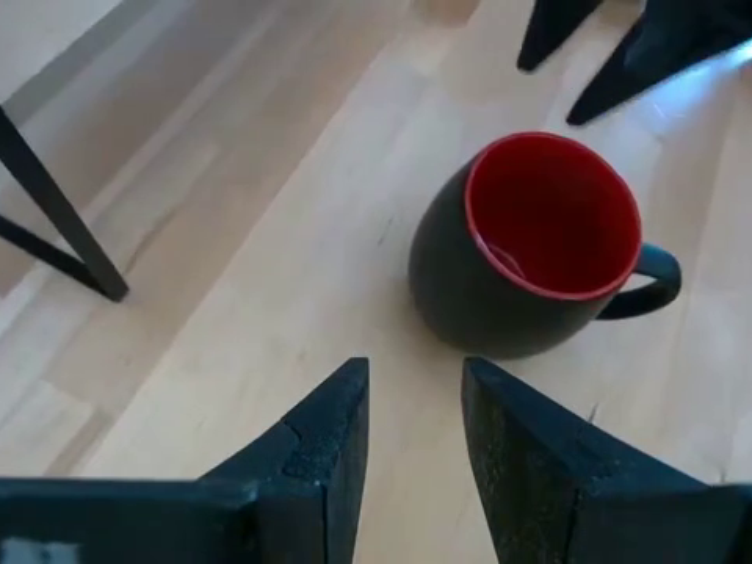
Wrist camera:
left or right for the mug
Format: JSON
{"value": "right"}

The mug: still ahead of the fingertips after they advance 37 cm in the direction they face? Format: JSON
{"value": false}

